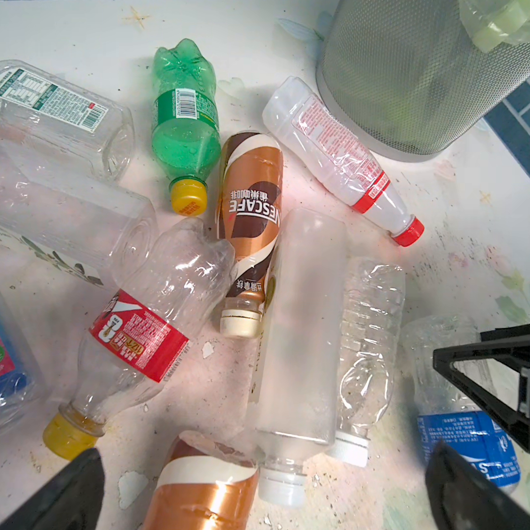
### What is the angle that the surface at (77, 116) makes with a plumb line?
approx. 89°

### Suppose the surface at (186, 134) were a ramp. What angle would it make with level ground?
approx. 38°

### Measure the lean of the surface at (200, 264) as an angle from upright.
approx. 87°

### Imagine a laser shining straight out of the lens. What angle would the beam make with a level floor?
approx. 61°

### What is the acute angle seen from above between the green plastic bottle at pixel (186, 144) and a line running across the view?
approx. 83°

